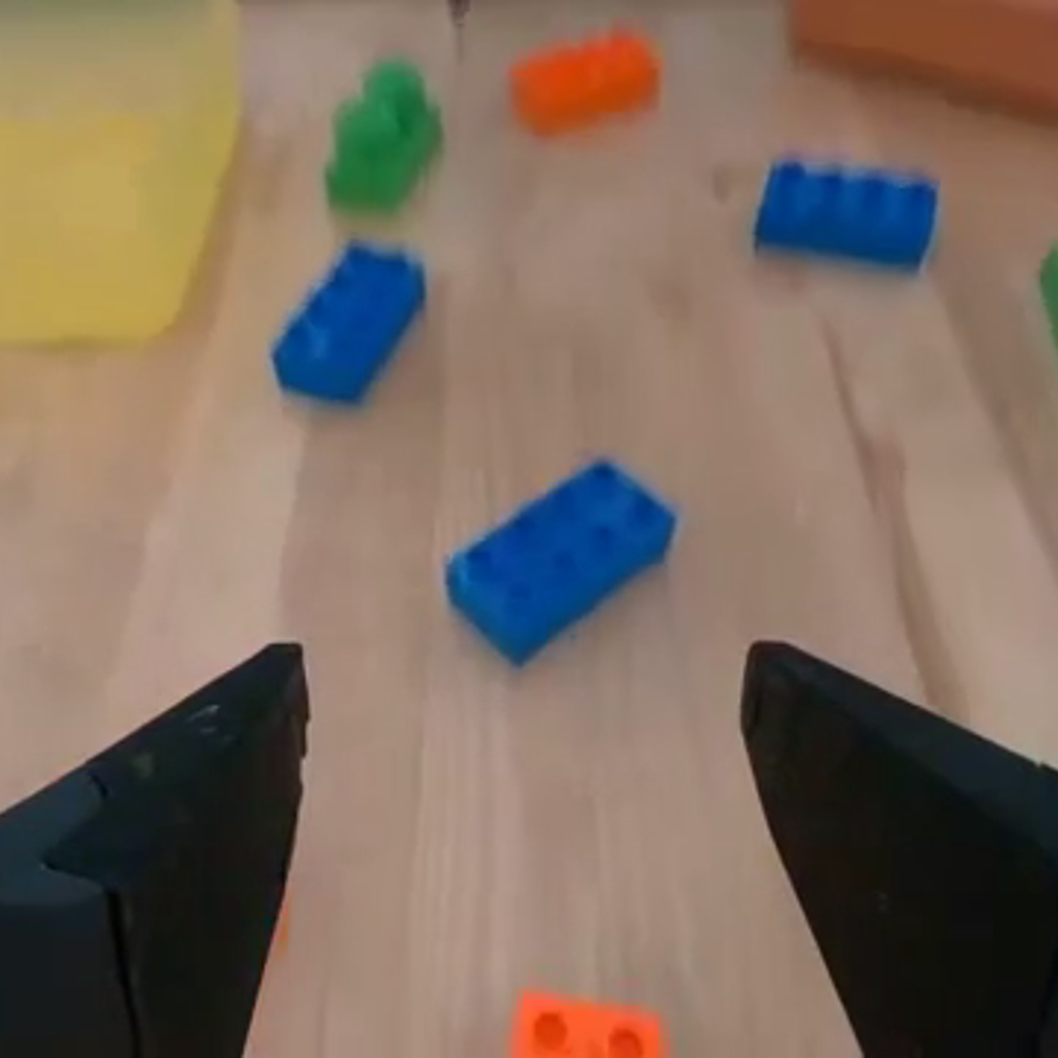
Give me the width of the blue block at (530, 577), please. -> Somewhere near 3.4 centimeters.
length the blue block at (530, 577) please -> I'd guess 6.5 centimeters.
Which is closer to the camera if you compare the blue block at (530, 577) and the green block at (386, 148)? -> The blue block is nearer.
